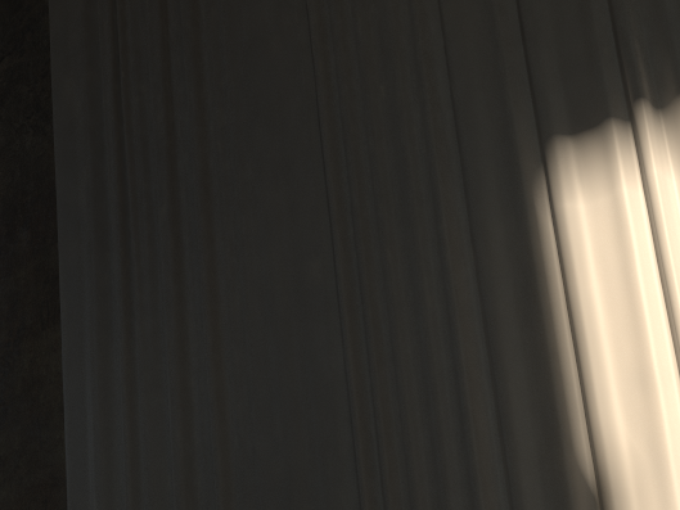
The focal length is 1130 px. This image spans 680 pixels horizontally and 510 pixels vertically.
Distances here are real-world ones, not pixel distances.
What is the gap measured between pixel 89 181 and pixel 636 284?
464cm

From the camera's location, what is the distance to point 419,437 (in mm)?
6953

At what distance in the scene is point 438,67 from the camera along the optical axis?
7.71 m

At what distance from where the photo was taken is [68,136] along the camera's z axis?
374 inches

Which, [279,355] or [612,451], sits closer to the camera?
[612,451]

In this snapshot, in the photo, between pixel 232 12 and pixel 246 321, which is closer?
pixel 246 321

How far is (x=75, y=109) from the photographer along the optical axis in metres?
9.54

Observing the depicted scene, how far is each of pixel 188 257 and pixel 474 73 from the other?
8.29 feet

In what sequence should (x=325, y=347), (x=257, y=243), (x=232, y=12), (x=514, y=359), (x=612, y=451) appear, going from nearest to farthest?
1. (x=612, y=451)
2. (x=514, y=359)
3. (x=325, y=347)
4. (x=257, y=243)
5. (x=232, y=12)

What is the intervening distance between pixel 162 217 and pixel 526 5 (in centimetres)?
307

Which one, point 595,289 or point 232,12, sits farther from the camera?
point 232,12

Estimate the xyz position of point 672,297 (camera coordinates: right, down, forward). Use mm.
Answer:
(1851, 232, 6239)

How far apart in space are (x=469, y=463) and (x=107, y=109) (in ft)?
14.4

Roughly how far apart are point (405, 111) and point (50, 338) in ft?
11.7

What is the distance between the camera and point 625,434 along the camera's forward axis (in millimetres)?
6234

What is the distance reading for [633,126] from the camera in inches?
268

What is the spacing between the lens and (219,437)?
775 cm

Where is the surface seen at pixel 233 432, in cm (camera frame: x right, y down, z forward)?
(-74, 123, 778)

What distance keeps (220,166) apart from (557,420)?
3.35 meters

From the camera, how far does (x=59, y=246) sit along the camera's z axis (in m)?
9.21

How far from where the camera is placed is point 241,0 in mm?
8832

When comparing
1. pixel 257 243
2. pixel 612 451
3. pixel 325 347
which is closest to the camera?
pixel 612 451

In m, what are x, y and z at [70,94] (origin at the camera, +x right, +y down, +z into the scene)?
(-2.19, -1.28, 9.62)
